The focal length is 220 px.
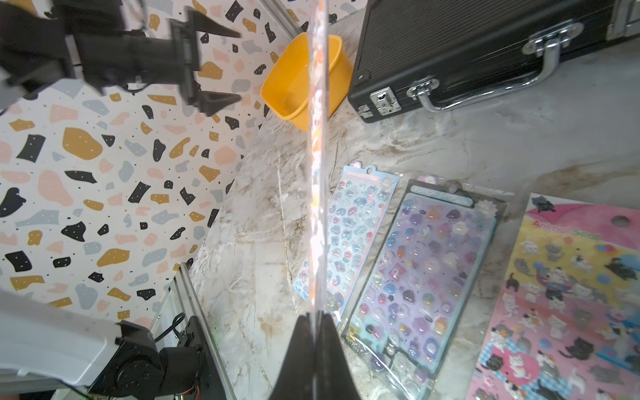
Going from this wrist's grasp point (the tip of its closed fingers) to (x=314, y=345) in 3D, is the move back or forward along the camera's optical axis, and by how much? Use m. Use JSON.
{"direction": "back", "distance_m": 0.020}

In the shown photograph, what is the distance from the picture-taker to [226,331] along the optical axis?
0.403 m

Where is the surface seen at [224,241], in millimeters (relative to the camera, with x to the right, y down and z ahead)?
(-218, 93, 538)

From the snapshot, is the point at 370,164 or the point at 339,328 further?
the point at 370,164

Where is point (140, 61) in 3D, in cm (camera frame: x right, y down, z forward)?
(-23.0, -17.0, 29.5)

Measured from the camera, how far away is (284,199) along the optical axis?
435 mm

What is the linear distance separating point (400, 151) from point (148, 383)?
0.458 m

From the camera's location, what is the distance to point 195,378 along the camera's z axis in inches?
15.02

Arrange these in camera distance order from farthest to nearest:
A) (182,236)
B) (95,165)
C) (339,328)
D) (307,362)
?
(182,236), (95,165), (339,328), (307,362)

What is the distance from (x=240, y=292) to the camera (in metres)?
0.417

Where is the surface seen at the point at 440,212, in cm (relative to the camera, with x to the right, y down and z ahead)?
(13.1, 1.3, 23.5)

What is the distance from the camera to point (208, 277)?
0.525 meters

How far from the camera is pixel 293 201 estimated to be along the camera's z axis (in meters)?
0.412

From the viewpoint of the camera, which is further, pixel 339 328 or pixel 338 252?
pixel 338 252

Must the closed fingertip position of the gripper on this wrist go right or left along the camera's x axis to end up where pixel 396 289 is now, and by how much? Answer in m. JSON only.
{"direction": "right", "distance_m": 0.085}

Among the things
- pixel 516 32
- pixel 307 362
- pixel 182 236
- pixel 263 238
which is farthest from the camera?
pixel 182 236

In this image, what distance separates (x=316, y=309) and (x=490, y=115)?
26.8 centimetres

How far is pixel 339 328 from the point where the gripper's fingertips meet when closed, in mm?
191

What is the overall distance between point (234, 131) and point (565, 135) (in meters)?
0.676

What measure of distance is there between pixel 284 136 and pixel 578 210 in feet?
1.561

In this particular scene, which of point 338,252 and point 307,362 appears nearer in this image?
point 307,362

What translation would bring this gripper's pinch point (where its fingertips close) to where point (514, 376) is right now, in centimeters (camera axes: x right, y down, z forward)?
(14.2, 6.8, 6.5)

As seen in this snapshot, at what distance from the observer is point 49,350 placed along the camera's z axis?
0.814 ft

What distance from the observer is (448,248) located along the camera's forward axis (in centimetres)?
21.7

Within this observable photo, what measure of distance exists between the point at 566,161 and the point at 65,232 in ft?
2.762

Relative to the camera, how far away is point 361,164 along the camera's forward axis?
1.095 feet

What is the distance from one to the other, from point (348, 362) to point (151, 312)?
0.671 meters
